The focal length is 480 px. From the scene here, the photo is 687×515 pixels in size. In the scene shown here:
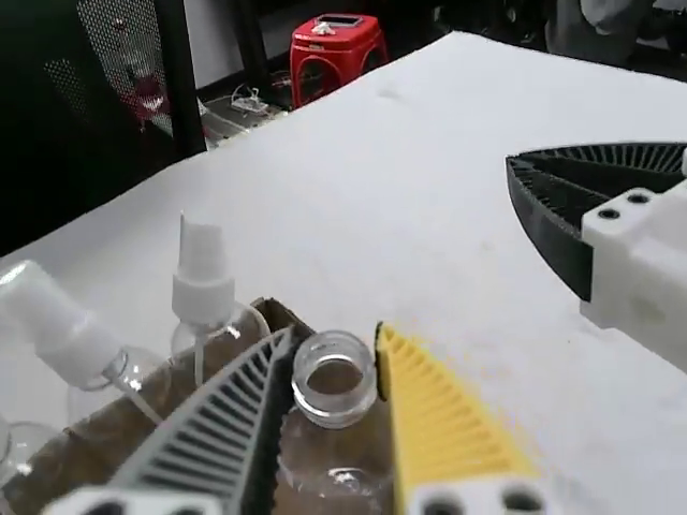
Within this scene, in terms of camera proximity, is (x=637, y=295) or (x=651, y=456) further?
(x=651, y=456)

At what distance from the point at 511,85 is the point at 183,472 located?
0.604 metres

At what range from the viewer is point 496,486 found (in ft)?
0.249

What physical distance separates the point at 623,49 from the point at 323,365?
172.0 centimetres

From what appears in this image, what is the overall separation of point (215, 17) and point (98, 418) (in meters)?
2.184

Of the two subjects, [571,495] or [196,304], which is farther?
[571,495]

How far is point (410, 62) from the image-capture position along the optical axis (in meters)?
0.668

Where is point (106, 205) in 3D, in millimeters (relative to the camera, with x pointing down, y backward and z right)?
(-48, -447, -219)

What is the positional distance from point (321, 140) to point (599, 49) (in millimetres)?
1321

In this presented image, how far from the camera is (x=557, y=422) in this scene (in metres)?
0.256

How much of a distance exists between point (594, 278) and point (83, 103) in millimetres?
484

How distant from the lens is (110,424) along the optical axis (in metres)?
0.187

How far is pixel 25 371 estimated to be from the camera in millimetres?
311

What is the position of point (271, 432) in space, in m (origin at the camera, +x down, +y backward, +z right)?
(0.035, -0.098, -0.015)

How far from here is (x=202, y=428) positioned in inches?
3.60

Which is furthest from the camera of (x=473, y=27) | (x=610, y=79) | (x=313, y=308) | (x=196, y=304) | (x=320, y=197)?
(x=473, y=27)

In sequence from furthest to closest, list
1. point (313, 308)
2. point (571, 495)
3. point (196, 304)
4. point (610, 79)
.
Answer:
point (610, 79)
point (313, 308)
point (571, 495)
point (196, 304)

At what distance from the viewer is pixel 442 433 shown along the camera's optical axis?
0.302ft

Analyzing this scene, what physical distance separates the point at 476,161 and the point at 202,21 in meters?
1.925

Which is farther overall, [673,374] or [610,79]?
[610,79]

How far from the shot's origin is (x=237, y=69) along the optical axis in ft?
7.200

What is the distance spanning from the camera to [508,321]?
0.310 meters

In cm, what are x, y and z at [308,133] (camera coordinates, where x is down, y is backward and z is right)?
(-13.6, -52.9, -3.9)
